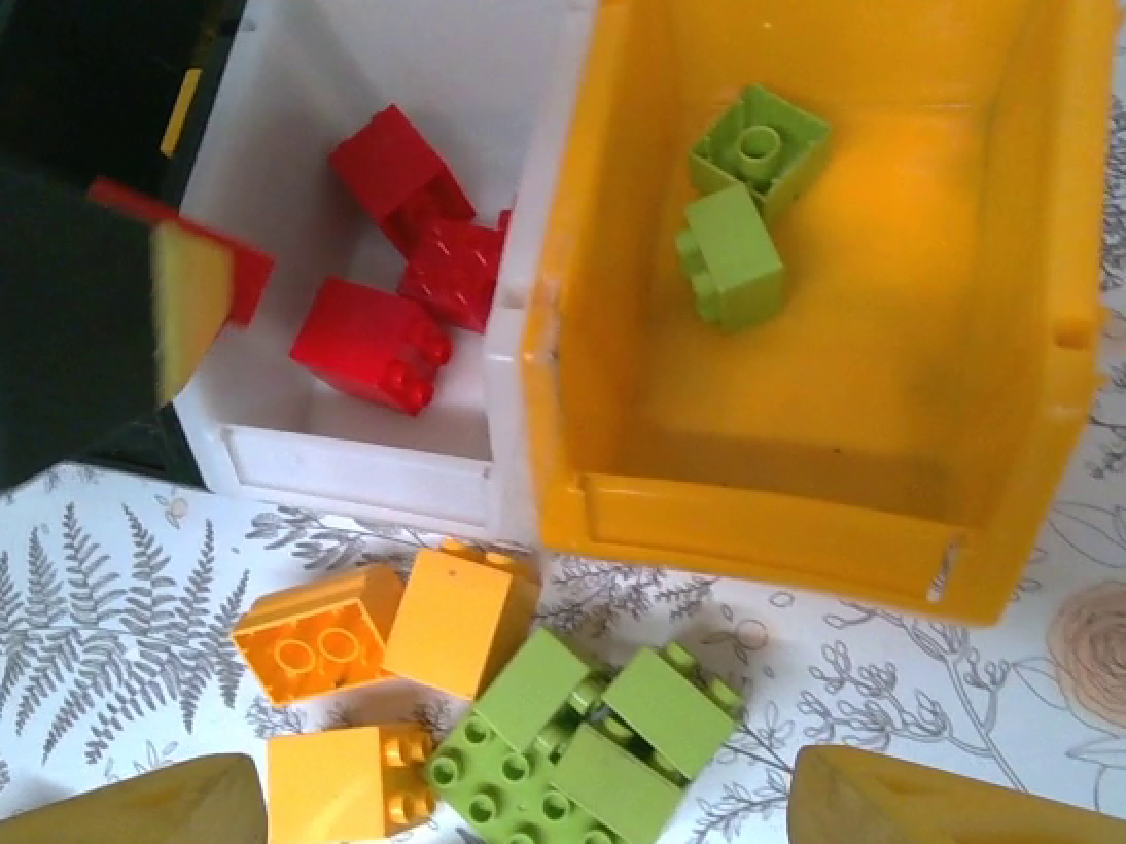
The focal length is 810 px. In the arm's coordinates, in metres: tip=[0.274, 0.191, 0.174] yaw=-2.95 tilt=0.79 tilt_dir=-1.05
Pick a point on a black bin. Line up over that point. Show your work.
Black bin: at (79, 50)
Going straight down, the gripper lands at: (676, 754)
Error right in the picture ≈ -0.215 m
Error up in the picture ≈ 0.274 m
Picture right, in the arm's axes = (cos(yaw), sin(yaw)) = (cos(-2.95), sin(-2.95)) = (-0.982, -0.190)
Picture up, in the arm's axes = (-sin(yaw), cos(yaw)) = (0.190, -0.982)
Move = error right * picture right + error up * picture up = -0.215 * (-0.982, -0.190) + 0.274 * (0.190, -0.982) = (0.263, -0.228) m
Target = tip + move = (0.274, 0.191) + (0.263, -0.228) = (0.537, -0.037) m
Distance to move = sqrt(0.263^2 + (-0.228)^2) = 0.348 m
Already lined up (within 0.02 m)? 0.348 >= 0.02, so no
